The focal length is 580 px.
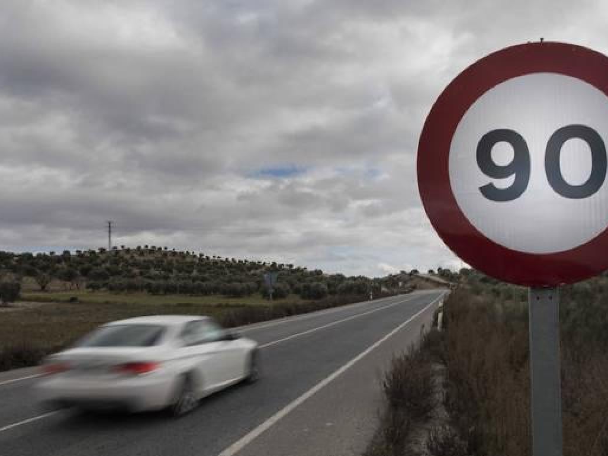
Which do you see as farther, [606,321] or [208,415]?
[606,321]

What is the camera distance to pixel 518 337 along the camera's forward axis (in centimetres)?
1086

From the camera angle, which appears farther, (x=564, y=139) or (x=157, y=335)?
(x=157, y=335)

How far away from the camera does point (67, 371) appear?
852 cm

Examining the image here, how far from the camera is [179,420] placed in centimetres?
869

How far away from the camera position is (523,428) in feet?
15.3

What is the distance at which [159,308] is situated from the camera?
154 ft

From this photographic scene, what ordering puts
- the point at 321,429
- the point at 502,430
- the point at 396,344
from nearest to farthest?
the point at 502,430 < the point at 321,429 < the point at 396,344

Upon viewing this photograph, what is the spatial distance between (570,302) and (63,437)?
10198 millimetres

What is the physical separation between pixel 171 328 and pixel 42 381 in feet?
6.47

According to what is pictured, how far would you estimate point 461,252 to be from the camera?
5.56ft

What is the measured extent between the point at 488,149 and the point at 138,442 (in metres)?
7.03

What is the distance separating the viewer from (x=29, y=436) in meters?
7.78

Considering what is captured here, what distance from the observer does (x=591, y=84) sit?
62.8 inches

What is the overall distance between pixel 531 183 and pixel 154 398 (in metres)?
7.86

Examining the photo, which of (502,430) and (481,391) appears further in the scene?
(481,391)

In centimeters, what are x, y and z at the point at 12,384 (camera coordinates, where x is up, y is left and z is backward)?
(-325, 607, -1235)

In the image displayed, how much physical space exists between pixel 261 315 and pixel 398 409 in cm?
2473

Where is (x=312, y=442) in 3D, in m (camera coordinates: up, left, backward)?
(-2.71, -0.11, -7.34)

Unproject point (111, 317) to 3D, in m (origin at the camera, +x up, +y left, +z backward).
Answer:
(-5.68, 12.20, -37.29)

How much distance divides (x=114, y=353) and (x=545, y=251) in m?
7.94

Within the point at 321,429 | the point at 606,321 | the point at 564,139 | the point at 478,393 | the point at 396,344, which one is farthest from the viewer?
the point at 396,344

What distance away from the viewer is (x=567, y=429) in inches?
173
